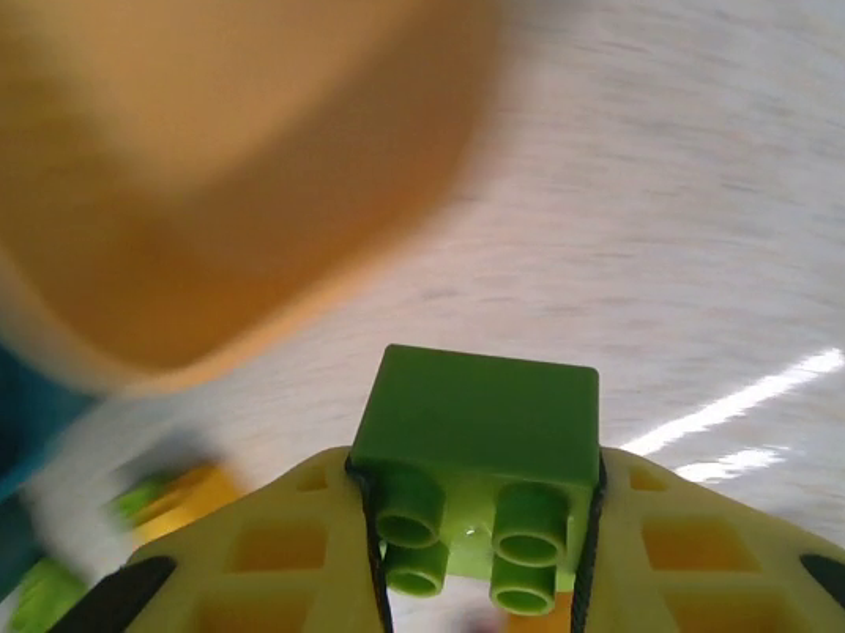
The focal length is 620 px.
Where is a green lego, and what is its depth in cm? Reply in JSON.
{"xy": [475, 447], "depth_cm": 8.3}
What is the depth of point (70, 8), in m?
0.208
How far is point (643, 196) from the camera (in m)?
0.181
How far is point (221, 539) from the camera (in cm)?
6.6
